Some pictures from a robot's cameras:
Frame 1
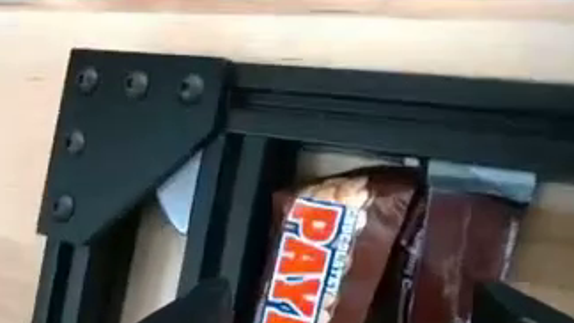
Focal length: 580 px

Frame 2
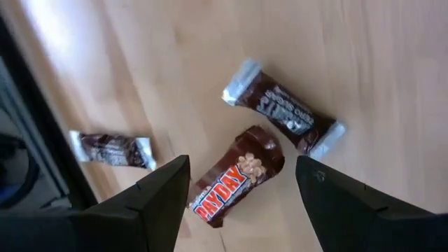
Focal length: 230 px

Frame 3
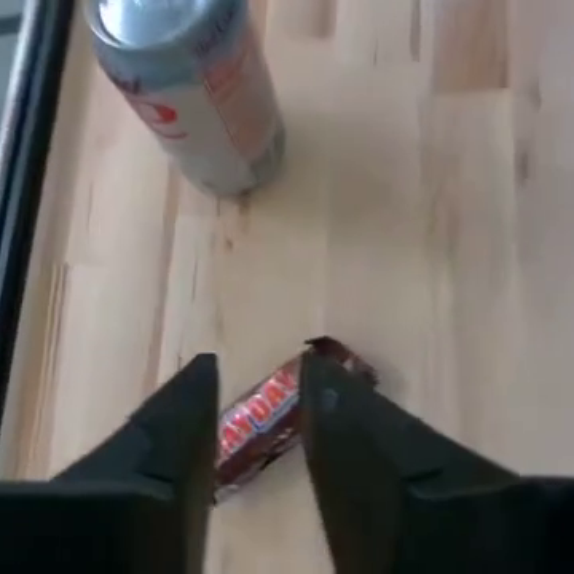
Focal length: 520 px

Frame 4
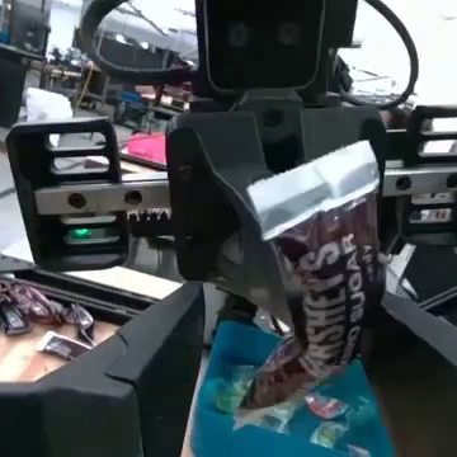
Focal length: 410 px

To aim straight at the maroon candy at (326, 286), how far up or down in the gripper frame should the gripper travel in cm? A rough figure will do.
up by 2 cm
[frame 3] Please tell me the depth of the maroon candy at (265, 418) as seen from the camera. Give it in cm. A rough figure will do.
24 cm
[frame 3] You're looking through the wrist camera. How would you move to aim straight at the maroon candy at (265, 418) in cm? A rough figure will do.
right by 1 cm; down by 8 cm
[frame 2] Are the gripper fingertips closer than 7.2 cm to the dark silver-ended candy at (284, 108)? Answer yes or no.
yes
